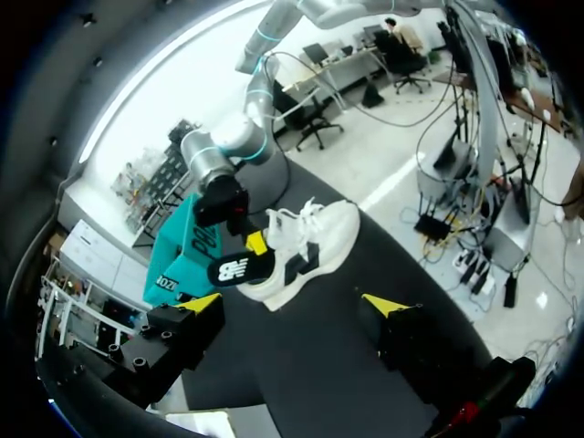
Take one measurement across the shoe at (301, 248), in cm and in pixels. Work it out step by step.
Actual size ≈ 23.4 cm
Edge pixels: (279, 307), (319, 204)
Size in pixels = √((319 - 279)² + (307 - 204)²) = 110 px
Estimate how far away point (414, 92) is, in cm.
192.2
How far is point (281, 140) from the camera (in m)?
3.069
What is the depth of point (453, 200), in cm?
78.1
